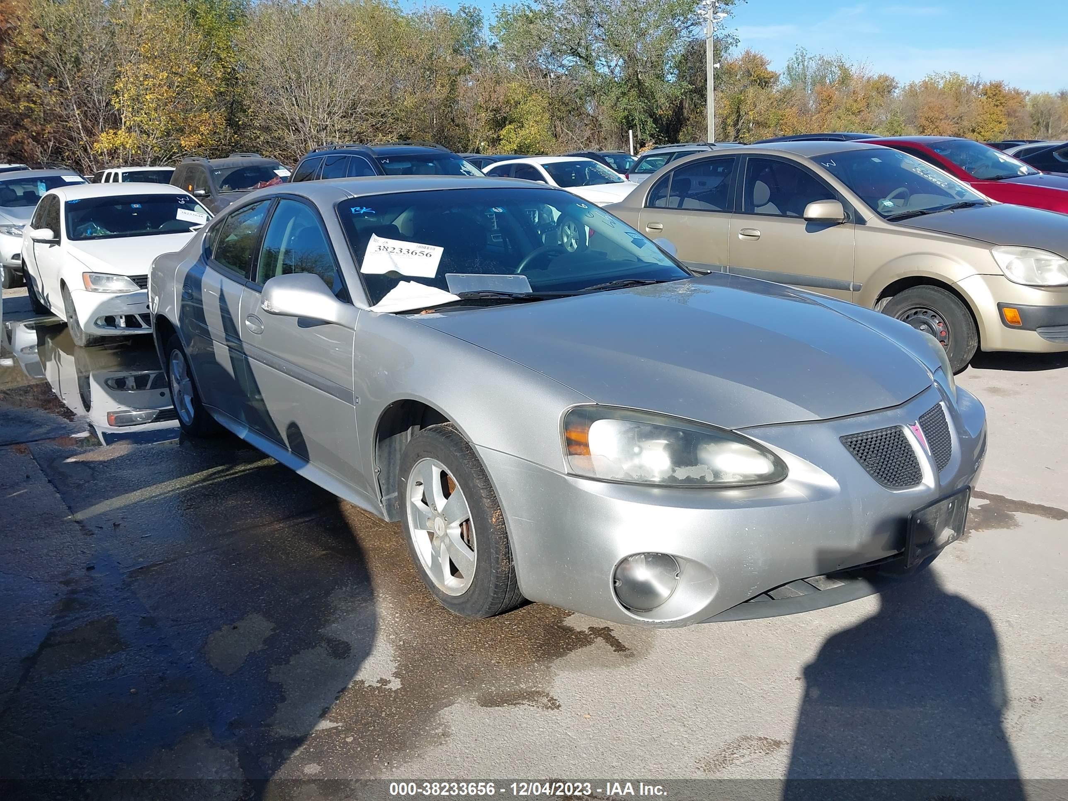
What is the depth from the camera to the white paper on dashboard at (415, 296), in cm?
387.9
